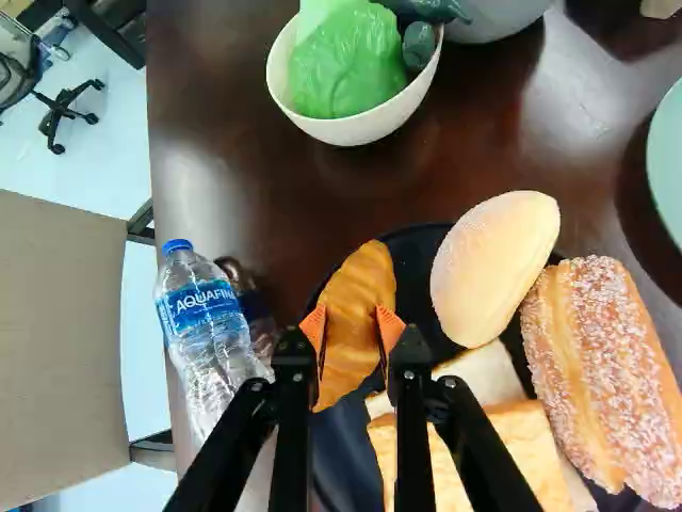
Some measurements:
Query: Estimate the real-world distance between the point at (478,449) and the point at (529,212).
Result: 0.139 metres
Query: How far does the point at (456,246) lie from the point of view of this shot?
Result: 0.170 metres
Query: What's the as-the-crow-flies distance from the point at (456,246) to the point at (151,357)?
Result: 1.505 metres
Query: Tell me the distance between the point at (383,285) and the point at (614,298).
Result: 0.133 metres
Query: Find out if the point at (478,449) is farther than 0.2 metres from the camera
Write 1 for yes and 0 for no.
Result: 0
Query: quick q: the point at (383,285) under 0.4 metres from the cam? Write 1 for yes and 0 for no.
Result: 1
